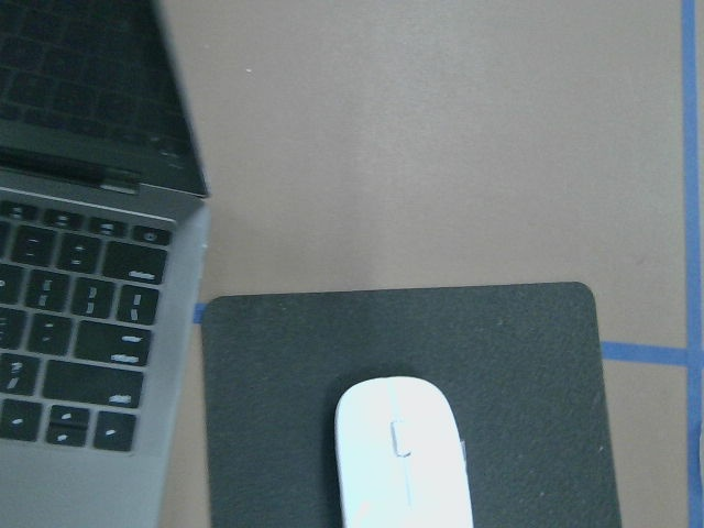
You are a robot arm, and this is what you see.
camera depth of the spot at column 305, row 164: 26.3 cm
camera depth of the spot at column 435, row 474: 23.9 cm
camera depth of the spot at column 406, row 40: 28.1 cm
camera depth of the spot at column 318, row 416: 24.9 cm
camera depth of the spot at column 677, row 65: 31.1 cm
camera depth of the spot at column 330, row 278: 25.8 cm
